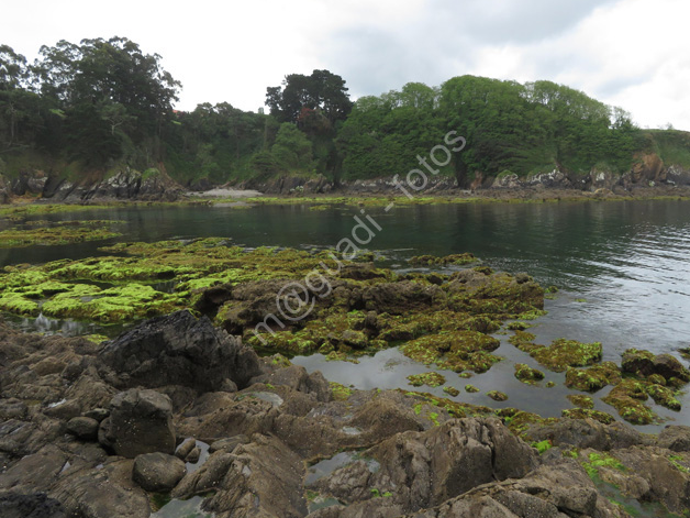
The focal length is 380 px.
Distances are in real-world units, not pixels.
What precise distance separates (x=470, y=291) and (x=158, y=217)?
226 feet

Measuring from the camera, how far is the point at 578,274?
26.6 metres

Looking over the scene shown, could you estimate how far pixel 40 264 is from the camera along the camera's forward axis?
3303cm

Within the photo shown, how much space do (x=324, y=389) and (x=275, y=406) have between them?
7.14 ft

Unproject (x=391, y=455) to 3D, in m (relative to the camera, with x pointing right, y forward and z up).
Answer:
(0.95, 7.82, -3.94)

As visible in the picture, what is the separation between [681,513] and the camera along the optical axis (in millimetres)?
6467

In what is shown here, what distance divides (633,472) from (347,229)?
47.5m

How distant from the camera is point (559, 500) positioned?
5.25 meters

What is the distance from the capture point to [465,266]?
98.3 ft

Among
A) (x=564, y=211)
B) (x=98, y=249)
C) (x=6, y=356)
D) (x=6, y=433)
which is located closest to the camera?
(x=6, y=433)

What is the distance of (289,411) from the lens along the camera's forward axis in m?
10.7

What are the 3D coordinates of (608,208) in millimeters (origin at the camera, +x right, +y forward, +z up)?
(53311, 75359, 10219)

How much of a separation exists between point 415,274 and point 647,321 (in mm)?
12874

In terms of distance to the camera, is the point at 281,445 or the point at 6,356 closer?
the point at 281,445

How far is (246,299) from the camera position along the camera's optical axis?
20.7m

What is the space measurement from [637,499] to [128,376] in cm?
1202

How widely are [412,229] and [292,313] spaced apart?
34937mm

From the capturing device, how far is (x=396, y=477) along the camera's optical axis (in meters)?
7.31

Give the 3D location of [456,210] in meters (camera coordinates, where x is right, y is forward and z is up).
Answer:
(22.48, 75.90, 9.71)

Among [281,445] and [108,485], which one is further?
[281,445]

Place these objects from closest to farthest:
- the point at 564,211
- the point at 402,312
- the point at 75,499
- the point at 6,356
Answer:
the point at 75,499
the point at 6,356
the point at 402,312
the point at 564,211

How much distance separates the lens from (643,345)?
15.2m

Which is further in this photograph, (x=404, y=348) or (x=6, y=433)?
(x=404, y=348)
